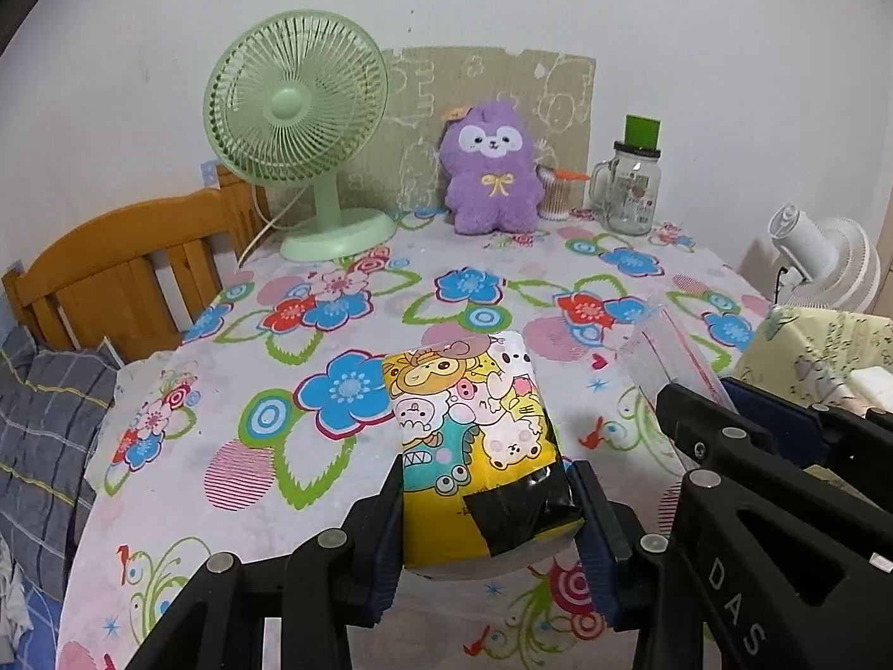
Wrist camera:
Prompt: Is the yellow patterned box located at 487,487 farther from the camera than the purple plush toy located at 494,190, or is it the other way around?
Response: The purple plush toy is further.

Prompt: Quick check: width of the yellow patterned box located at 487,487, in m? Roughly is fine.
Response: The yellow patterned box located at 487,487: about 0.04 m.

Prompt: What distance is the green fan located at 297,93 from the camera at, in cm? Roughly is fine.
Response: Looks like 29 cm.

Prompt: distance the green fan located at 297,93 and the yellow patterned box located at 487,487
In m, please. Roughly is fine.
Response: I'd say 0.42 m.

